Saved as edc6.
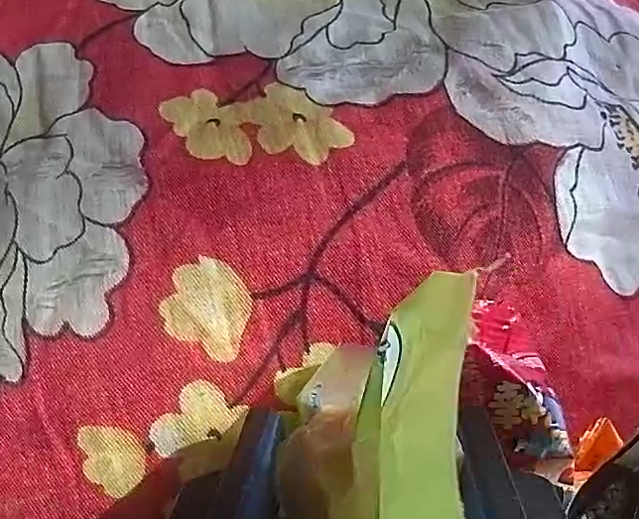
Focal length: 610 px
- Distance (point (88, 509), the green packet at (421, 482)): 72 millimeters
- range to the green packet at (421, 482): 90 millimeters
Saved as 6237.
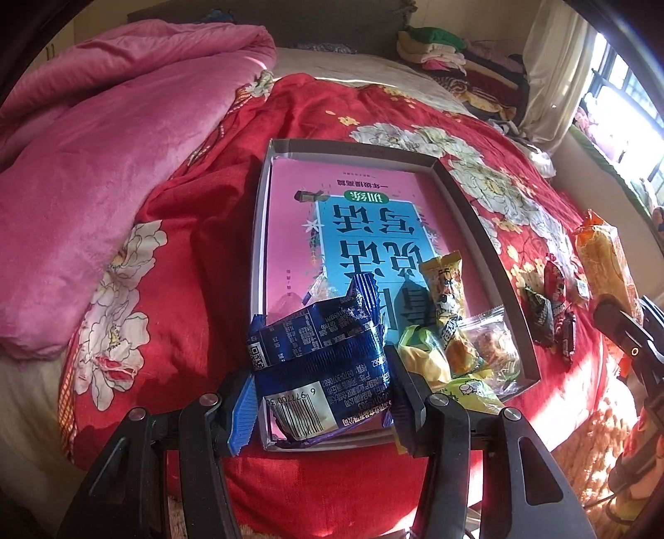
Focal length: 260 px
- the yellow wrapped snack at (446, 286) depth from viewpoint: 188 millimeters
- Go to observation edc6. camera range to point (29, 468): 117 millimeters
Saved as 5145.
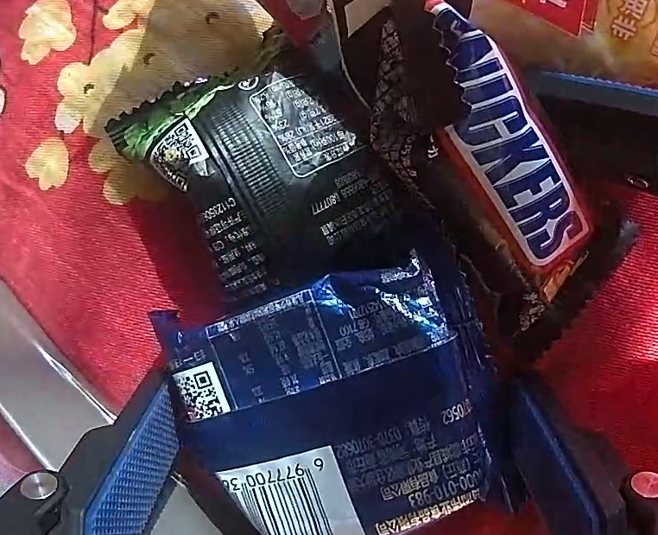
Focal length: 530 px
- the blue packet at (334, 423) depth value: 91 millimeters
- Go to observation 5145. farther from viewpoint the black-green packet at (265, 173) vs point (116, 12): Point (116, 12)
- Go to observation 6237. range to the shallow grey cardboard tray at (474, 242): 245 millimeters
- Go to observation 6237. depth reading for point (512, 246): 262 millimeters
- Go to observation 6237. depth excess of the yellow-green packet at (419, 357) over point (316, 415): 67 millimeters
